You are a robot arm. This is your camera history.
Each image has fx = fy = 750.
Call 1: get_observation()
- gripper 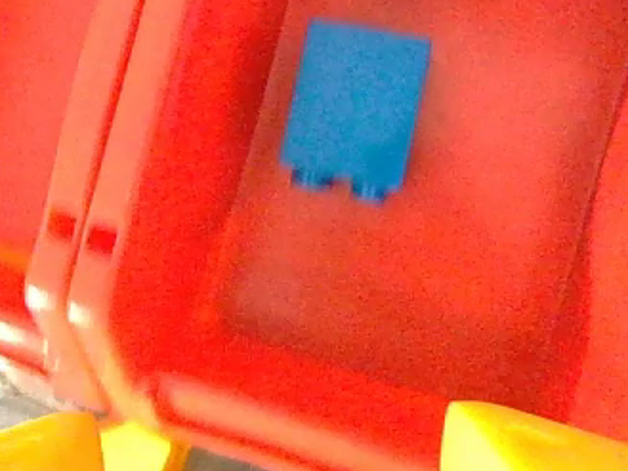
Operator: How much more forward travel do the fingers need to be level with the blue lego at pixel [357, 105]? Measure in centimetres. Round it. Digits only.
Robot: 11
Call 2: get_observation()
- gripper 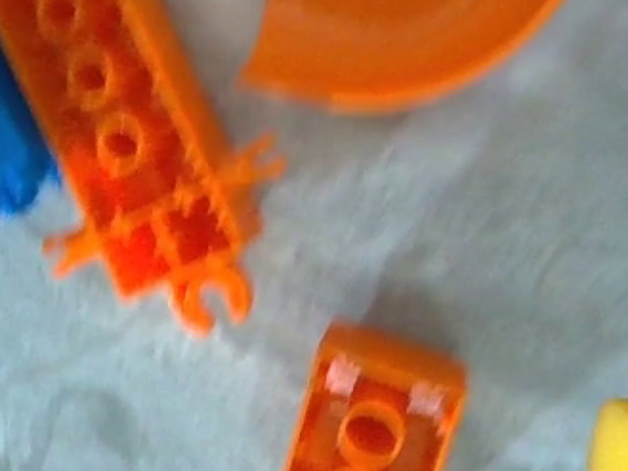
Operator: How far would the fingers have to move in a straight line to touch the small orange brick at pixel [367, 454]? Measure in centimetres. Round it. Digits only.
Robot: 7
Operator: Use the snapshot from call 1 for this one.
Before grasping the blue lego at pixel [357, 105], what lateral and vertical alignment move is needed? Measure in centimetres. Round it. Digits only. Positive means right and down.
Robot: +2, +0
